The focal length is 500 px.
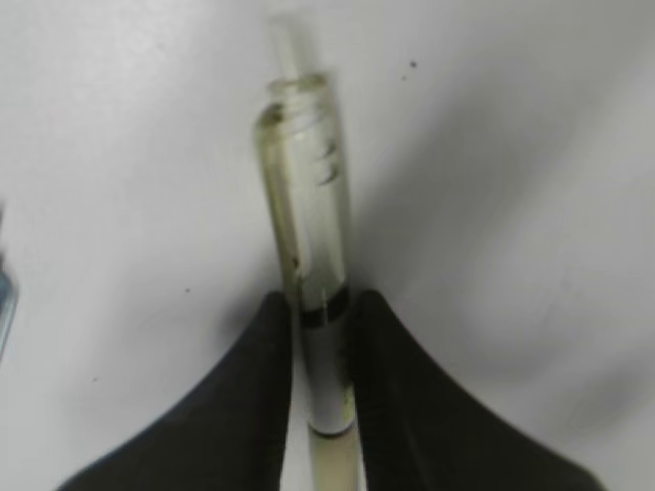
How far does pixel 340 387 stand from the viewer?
0.399 feet

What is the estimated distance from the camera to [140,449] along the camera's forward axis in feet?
0.209

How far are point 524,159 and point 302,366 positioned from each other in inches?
2.75

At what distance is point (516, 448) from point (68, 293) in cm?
9.6

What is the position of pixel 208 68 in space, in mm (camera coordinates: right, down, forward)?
(-22, -29, 92)

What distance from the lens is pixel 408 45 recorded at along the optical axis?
92 mm

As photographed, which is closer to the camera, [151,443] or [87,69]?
[151,443]

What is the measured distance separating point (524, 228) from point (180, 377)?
0.288 feet

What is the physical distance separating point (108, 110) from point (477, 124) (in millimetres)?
70

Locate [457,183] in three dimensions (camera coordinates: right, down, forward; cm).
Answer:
(2.6, -0.9, 10.3)

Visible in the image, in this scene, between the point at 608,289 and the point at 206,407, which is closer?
the point at 206,407

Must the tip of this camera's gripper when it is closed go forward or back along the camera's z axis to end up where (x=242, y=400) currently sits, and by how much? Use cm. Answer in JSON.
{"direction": "back", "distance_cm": 4.5}

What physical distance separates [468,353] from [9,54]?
0.115m

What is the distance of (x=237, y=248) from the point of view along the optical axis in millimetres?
108

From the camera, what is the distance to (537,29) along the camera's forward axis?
91 millimetres

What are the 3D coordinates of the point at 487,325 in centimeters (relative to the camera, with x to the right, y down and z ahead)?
(3.8, 2.3, 11.9)

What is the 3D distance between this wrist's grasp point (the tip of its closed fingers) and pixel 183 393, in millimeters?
39

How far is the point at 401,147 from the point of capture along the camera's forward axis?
99mm

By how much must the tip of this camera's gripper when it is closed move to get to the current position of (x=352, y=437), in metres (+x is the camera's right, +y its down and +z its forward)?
(0.007, 0.030, 0.012)

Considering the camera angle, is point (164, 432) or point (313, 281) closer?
point (164, 432)

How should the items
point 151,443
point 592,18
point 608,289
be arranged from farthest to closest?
point 608,289, point 592,18, point 151,443

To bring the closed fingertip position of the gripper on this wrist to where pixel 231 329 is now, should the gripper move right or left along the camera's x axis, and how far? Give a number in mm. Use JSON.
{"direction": "left", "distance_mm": 22}

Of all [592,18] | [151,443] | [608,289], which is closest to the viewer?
[151,443]

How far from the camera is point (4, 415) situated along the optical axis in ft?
0.418

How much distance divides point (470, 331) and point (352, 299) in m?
0.030

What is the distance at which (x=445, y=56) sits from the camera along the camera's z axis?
0.303 ft

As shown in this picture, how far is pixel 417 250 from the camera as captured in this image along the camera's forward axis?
4.33 inches
